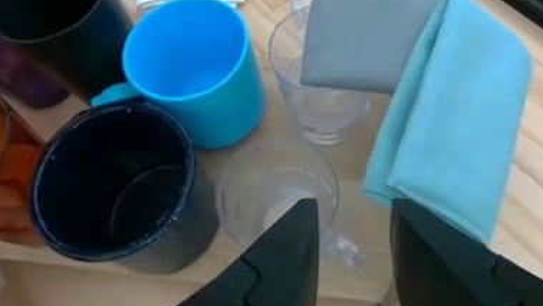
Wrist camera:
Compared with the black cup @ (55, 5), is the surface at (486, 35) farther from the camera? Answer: no
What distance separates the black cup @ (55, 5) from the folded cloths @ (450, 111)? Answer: around 11.0 inches
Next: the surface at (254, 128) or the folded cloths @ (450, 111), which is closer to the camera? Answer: the folded cloths @ (450, 111)
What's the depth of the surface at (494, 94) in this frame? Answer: around 9.1 inches
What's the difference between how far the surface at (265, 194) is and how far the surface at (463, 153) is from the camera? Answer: around 5.9 inches
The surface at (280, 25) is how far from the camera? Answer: around 19.3 inches
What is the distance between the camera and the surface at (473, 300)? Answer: around 2.5 inches
